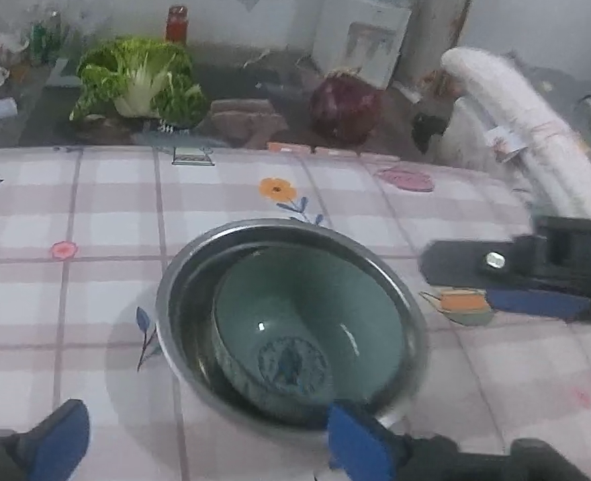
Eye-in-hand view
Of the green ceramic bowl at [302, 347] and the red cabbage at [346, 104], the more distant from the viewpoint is the red cabbage.
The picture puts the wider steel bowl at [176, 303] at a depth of 0.289 m.
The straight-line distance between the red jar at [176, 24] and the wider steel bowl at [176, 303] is 1.712 m.
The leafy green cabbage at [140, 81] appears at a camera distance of 0.565 m.
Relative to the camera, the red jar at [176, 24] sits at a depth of 1.730 m.
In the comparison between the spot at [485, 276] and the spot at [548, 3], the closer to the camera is the spot at [485, 276].
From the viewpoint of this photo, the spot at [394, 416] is 0.260 m away.
